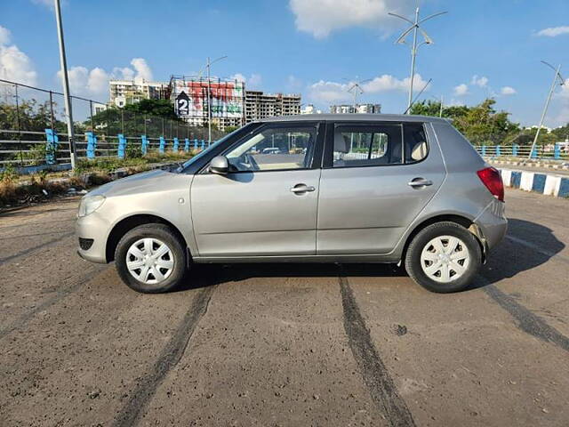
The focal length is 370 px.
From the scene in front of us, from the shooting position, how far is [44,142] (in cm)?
1388

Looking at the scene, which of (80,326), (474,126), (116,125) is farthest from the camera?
(474,126)

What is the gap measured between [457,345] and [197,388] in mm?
1932

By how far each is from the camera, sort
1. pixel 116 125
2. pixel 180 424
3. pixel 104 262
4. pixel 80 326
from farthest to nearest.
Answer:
1. pixel 116 125
2. pixel 104 262
3. pixel 80 326
4. pixel 180 424

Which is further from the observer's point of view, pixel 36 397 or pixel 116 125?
pixel 116 125

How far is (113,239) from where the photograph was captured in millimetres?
3736

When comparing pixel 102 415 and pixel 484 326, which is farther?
pixel 484 326

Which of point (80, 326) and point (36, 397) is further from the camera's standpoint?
point (80, 326)

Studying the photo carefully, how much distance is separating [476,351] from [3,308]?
13.4 ft

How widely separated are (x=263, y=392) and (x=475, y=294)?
255 centimetres

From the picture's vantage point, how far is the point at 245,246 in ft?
12.0

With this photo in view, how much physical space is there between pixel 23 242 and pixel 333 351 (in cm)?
514

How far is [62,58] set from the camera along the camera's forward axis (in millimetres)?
11914

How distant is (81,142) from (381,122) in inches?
675

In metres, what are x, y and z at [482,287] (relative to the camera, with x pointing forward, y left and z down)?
(3.88, -2.10, 0.79)

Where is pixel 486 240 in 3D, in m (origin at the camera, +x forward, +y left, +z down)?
(3.71, -2.05, 0.27)

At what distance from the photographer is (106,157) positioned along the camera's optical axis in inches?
770

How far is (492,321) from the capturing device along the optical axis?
3162 mm

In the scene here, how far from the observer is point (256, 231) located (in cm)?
360

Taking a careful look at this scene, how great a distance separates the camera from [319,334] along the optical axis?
295cm

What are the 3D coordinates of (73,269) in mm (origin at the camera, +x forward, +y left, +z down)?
(4406, 2544, 669)

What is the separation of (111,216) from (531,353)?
375 cm

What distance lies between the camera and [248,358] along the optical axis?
2.62m
